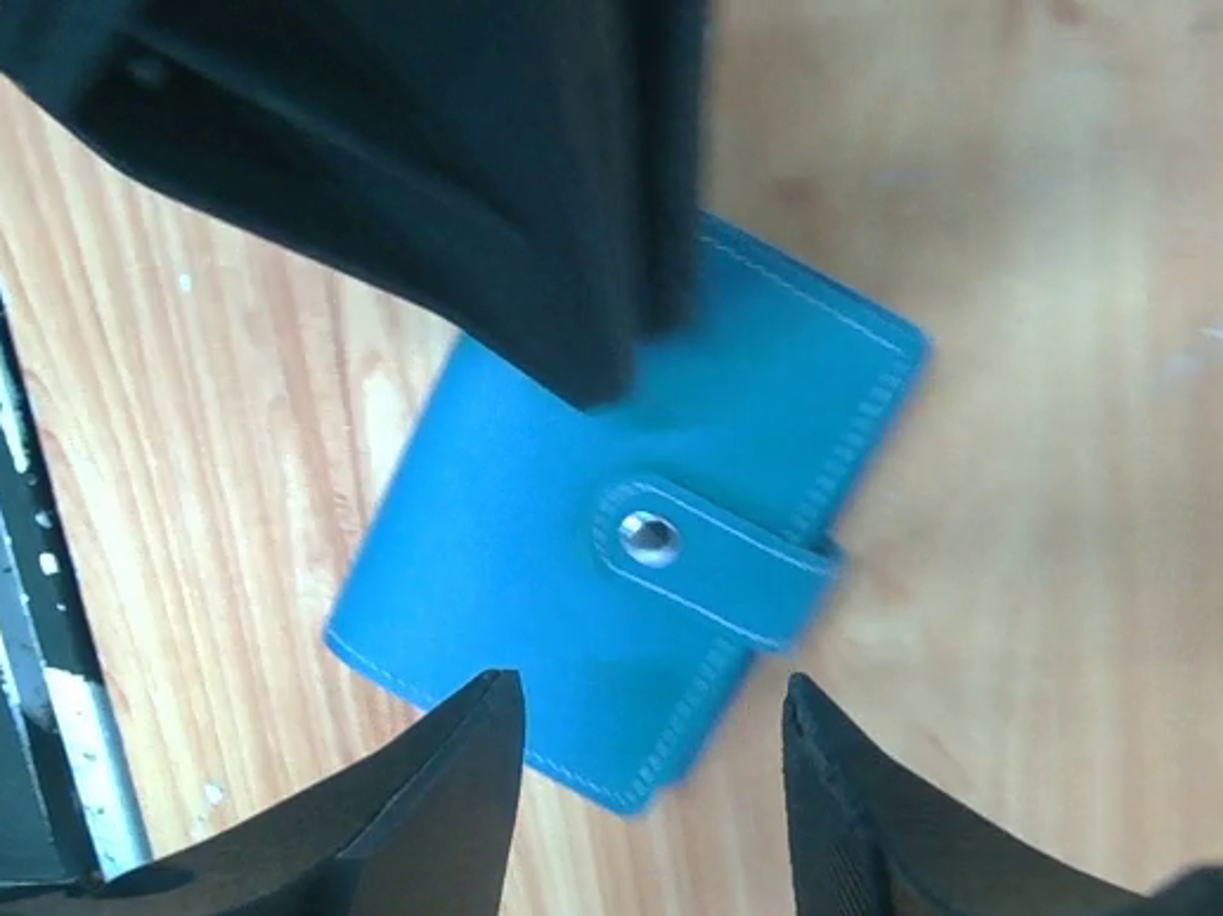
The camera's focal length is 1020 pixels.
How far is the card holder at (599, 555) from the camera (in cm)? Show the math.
Actual size ≈ 7.8 cm
Opposite edges: (437, 393), (821, 598)
Size in the image = √((821 − 437)² + (598 − 393)²) = 435 px
Depth = focal length × actual size / size in the image = 1020 × 7.8 / 435 = 18.3 cm
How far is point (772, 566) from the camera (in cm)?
18.1
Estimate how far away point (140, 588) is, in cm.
21.6
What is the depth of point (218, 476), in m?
0.21
